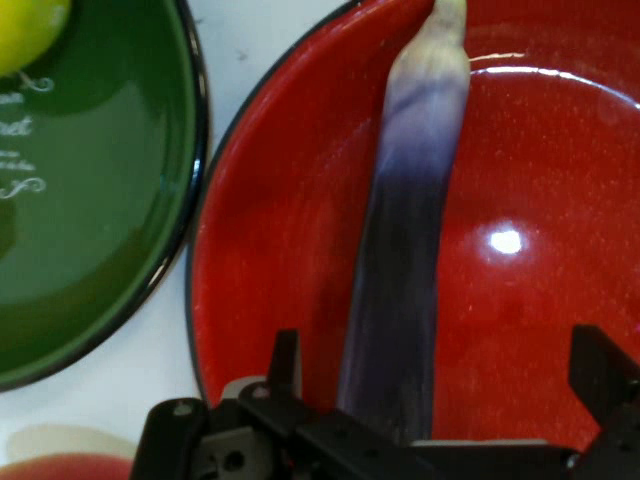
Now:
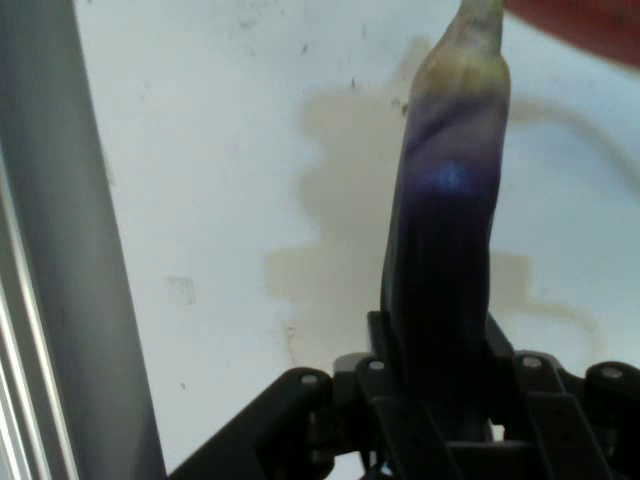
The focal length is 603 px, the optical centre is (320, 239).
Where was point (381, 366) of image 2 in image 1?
on the gripper
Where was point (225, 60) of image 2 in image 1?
out of view
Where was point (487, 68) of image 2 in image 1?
moved
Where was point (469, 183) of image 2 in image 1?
moved
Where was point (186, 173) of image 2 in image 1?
out of view
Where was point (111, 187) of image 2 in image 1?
out of view
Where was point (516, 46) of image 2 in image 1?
out of view
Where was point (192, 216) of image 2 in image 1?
out of view
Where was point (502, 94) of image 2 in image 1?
moved
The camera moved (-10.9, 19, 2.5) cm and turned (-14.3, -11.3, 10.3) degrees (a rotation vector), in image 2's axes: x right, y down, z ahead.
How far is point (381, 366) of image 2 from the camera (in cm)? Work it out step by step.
In image 1: it moves with the camera, so can't triangulate
Estimated depth ≈ 13.9 cm
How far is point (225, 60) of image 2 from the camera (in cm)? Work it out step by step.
In image 1: out of view, so can't triangulate
Estimated depth ≈ 34.2 cm
